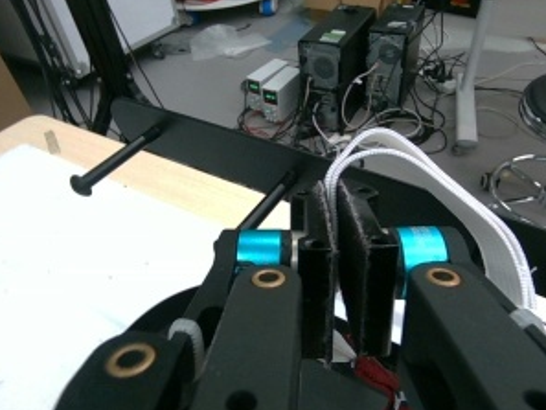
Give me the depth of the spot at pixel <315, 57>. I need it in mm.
1407
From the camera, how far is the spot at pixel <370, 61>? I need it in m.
1.513
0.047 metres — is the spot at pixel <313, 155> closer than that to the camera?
No
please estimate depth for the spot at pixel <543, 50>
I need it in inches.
77.6
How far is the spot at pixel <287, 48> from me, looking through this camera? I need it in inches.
86.4
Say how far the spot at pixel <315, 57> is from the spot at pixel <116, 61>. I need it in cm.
65.8
